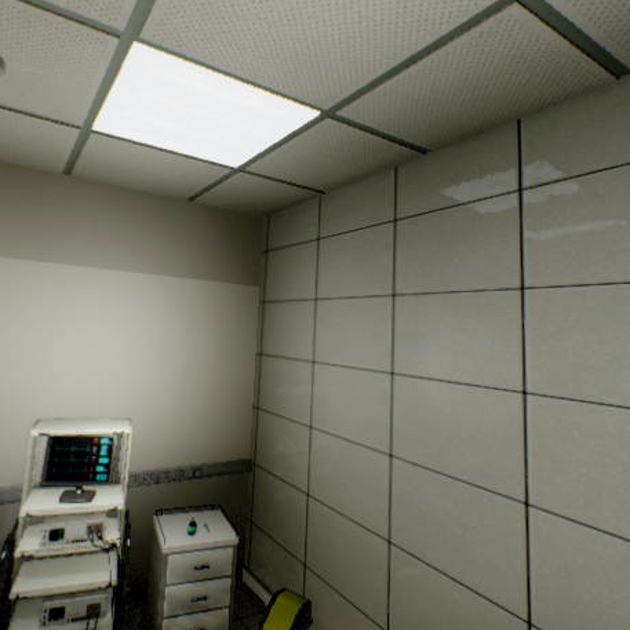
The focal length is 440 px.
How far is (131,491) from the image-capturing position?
11.6 ft

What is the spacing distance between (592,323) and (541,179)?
0.70m

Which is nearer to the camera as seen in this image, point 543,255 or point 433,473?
point 543,255

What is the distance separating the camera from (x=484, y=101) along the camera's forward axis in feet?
6.80

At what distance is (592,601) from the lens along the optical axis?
77.5 inches

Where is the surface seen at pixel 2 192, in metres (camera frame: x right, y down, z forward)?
(-2.28, -0.89, 2.94)

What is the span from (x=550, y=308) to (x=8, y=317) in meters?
3.37

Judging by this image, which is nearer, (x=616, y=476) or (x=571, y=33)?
(x=571, y=33)

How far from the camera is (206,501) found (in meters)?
3.92

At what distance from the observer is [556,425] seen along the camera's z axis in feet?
6.84

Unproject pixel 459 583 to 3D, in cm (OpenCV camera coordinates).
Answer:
(71, 133, 243)

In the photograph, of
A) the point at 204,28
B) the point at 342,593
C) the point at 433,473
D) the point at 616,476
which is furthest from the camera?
the point at 342,593

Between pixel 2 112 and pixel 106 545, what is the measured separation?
2.56 meters

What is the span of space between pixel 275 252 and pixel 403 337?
5.62ft

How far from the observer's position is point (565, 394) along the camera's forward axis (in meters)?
2.06

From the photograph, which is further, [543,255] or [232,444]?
[232,444]

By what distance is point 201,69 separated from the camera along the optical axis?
181 centimetres

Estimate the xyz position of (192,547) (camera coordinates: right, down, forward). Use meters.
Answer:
(-0.81, 1.49, 2.95)

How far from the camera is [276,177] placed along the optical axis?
313 cm

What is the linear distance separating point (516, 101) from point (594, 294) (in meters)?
0.94

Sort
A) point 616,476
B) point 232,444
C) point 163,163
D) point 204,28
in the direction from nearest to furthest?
point 204,28
point 616,476
point 163,163
point 232,444

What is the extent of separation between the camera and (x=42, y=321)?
3.12 metres

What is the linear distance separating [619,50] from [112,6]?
6.24ft
